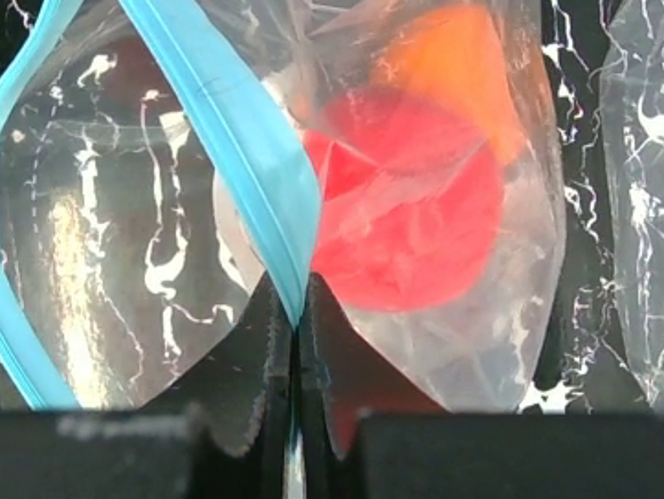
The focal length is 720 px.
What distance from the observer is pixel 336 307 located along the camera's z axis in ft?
0.404

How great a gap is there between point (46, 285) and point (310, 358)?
0.304 meters

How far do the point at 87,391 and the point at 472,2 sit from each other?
277 mm

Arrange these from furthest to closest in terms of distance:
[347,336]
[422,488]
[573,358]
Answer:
[573,358], [347,336], [422,488]

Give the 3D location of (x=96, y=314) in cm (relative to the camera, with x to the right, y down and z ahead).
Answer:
(-12.2, 3.4, 37.1)

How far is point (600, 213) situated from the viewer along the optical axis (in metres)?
0.367

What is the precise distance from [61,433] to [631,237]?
37.3 centimetres

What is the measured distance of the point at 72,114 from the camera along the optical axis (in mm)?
349

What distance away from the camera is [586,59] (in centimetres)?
35.2

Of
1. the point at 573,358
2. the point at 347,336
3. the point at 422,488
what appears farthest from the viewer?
the point at 573,358

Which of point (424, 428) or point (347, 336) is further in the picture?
point (347, 336)

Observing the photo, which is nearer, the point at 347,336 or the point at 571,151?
the point at 347,336

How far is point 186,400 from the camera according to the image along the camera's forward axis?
8.4 cm

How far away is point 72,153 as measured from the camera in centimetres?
35.4

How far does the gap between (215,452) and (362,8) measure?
12.53 inches

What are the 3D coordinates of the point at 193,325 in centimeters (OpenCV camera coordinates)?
(-7.2, 3.9, 37.3)

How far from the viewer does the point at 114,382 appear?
37.8cm

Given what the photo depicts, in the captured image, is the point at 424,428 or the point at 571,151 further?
the point at 571,151

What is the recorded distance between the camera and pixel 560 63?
352 millimetres

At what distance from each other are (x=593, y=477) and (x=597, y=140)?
0.353 metres

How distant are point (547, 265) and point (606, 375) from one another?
6.9cm

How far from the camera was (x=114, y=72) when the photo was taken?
0.344 metres

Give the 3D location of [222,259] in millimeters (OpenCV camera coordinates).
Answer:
(-56, 5, 366)
